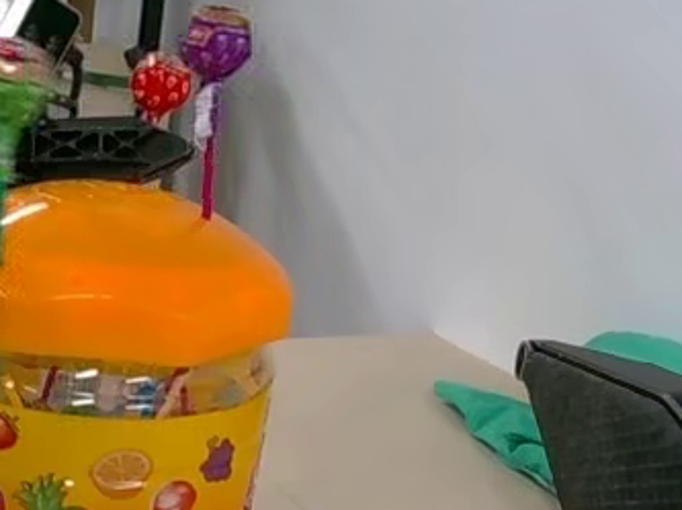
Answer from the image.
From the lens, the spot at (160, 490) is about 11.0 in away.
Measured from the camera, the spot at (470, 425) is 27.6 in away.
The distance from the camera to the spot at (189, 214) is 12.4 in.
